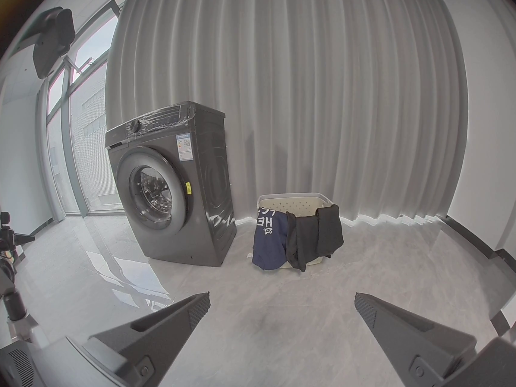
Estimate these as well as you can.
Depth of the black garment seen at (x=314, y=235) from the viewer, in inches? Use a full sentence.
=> The black garment seen at (x=314, y=235) is at a depth of 28.3in.
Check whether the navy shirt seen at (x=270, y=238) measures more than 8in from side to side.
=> nope
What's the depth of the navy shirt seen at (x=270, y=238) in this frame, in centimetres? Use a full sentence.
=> The depth of the navy shirt seen at (x=270, y=238) is 66.9cm.
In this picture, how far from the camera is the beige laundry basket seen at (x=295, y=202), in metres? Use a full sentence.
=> The depth of the beige laundry basket seen at (x=295, y=202) is 0.938m.
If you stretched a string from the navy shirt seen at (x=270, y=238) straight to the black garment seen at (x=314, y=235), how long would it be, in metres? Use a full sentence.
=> The direct distance between the navy shirt seen at (x=270, y=238) and the black garment seen at (x=314, y=235) works out to 0.207m.
